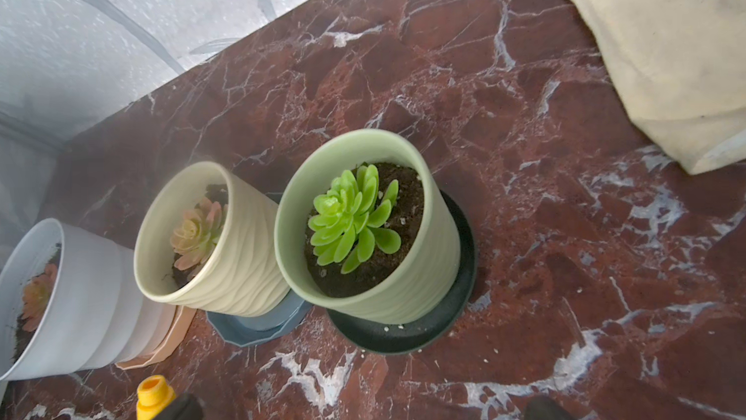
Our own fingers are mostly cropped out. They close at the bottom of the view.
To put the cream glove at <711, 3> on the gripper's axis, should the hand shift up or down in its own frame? up
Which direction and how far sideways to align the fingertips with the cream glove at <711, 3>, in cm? 23.4 cm right
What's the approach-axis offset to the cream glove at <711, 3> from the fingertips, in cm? 20.1 cm
